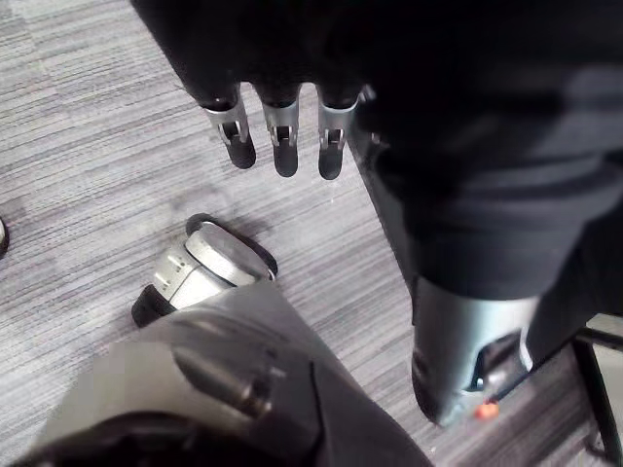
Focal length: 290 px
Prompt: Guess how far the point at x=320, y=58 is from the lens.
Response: 7.0cm

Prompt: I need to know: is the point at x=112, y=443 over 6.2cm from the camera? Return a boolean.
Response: true

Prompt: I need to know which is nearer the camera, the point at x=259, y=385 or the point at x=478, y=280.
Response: the point at x=478, y=280

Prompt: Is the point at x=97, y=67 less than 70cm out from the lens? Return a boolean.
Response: true

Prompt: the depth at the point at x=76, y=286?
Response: 49.0cm

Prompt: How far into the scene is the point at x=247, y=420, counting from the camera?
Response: 9.4cm

